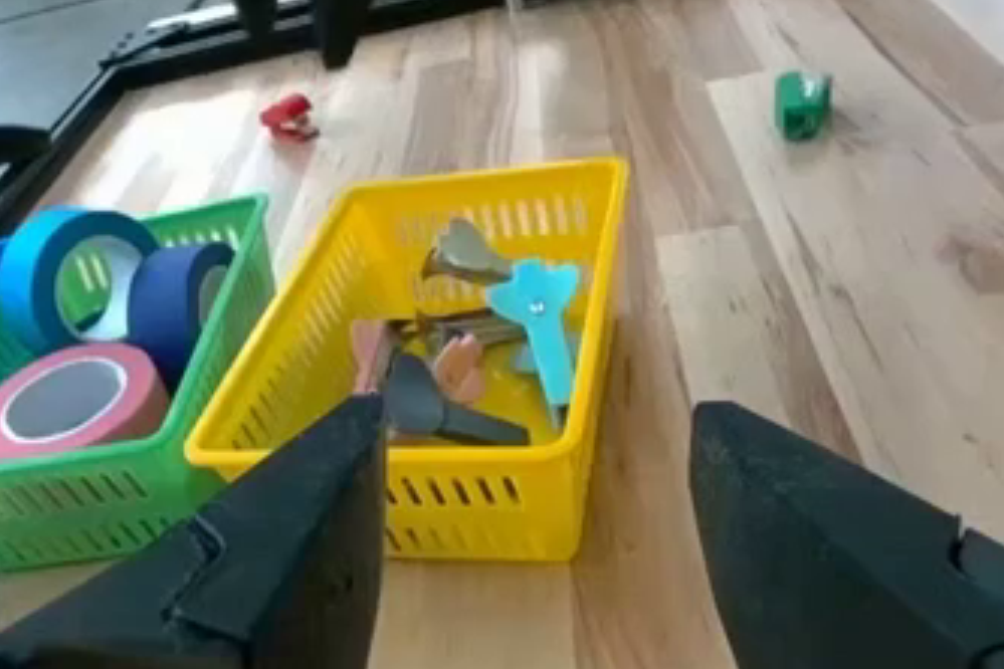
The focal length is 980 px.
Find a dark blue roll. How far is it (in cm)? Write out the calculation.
Position in the image: (185, 269)
Edge pixels: (132, 292), (202, 320)
Size in pixels = √((202 - 132)² + (320 - 292)²) = 75 px
Real size ≈ 2.9 cm
Distance from the camera = focal length × real size / size in pixels = 980 × 2.9 / 75 = 37.9 cm
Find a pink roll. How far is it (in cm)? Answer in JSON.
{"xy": [82, 402], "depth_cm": 32.8}
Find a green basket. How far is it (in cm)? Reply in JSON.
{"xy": [76, 507], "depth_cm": 30.1}
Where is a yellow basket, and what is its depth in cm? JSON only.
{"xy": [486, 504], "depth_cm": 26.9}
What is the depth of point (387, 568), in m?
0.30
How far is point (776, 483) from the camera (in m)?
0.08
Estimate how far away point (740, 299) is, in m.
0.37
